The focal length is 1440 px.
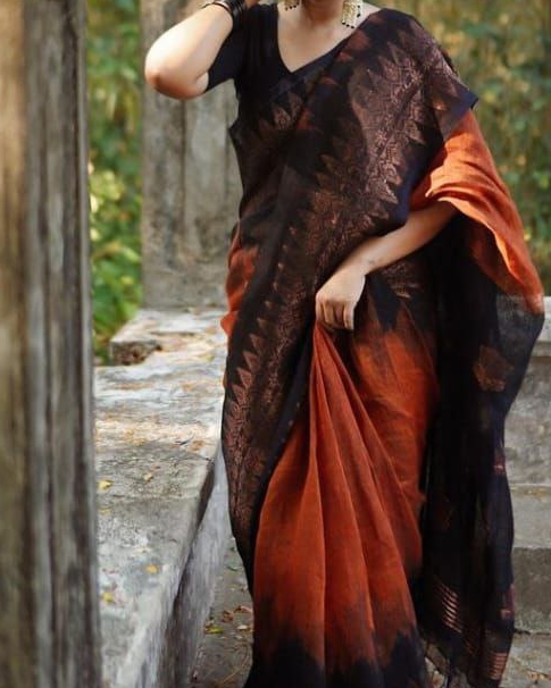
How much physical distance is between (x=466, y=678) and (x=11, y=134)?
1.74 metres

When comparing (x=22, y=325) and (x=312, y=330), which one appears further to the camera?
(x=312, y=330)

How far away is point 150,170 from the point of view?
190 inches

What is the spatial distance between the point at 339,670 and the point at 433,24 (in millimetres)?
5376

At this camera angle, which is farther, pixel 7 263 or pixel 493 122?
pixel 493 122

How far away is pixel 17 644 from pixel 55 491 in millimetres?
177

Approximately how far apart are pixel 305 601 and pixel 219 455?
40.8 inches

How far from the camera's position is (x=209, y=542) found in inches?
135

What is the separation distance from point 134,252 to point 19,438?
6.11 meters

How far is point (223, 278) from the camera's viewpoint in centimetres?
483

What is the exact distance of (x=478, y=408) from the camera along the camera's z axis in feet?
9.19

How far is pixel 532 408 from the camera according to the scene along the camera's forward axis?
14.6 ft

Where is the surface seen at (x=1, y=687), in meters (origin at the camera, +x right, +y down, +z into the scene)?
(-0.32, 0.39, 1.72)

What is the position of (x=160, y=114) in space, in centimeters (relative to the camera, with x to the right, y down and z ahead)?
(-38, -77, 478)

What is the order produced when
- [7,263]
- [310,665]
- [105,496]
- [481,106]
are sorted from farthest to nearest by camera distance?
[481,106], [105,496], [310,665], [7,263]

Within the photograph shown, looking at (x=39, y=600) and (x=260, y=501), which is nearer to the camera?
(x=39, y=600)

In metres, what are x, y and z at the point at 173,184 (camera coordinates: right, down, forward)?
(-0.34, -0.54, 4.83)

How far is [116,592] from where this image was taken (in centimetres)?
257

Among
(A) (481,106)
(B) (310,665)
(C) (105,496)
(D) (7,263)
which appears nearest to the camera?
(D) (7,263)

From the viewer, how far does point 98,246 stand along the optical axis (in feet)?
25.1

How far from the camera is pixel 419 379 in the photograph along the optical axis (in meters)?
2.75

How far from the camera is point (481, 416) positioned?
2802 millimetres

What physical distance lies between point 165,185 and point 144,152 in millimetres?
135
